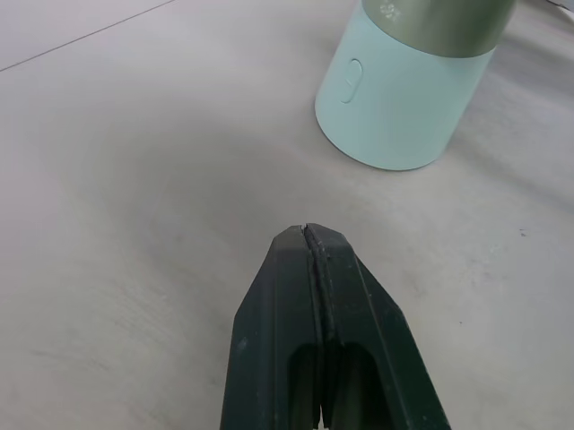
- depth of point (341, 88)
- Approximately 17.6 cm.
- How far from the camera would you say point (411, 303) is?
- Approximately 14.7 cm.
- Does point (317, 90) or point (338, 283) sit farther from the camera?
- Point (317, 90).
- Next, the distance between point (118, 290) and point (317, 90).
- Approximately 16.2 cm.
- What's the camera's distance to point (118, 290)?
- Approximately 13.5 cm.
